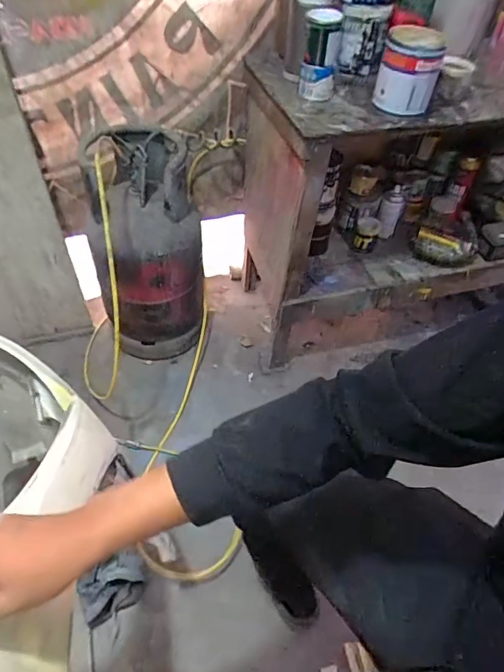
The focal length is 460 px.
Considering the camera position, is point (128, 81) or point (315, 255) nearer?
point (128, 81)

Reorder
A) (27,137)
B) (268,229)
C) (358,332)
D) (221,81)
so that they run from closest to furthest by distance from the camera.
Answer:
(27,137), (221,81), (268,229), (358,332)

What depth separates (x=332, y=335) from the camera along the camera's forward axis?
149.0 centimetres

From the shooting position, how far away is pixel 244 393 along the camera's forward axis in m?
1.35

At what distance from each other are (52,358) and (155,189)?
591mm

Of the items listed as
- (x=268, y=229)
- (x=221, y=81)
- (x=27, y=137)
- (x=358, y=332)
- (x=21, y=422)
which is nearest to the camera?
(x=21, y=422)

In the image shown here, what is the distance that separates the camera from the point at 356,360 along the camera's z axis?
147.2 centimetres

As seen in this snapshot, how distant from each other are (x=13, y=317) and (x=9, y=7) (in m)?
0.78

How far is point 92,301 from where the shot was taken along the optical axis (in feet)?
4.98

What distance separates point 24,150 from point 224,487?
102.2 cm

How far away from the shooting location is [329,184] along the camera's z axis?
1202mm

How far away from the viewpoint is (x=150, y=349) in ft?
4.56

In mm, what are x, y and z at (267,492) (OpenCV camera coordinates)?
(13, 133, 390)

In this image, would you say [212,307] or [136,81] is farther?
[212,307]

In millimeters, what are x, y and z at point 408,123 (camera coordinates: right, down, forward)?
(324, -441, 955)

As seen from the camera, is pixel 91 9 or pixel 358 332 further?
pixel 358 332

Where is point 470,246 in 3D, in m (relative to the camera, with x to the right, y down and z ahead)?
(0.642, -0.263, 1.351)

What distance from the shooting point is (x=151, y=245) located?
1088mm

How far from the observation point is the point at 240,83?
118.4 centimetres

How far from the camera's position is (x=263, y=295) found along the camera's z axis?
1.59 m

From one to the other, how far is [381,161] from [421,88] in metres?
0.46

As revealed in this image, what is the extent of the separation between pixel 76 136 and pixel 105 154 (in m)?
0.14

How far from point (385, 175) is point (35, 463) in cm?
120.7
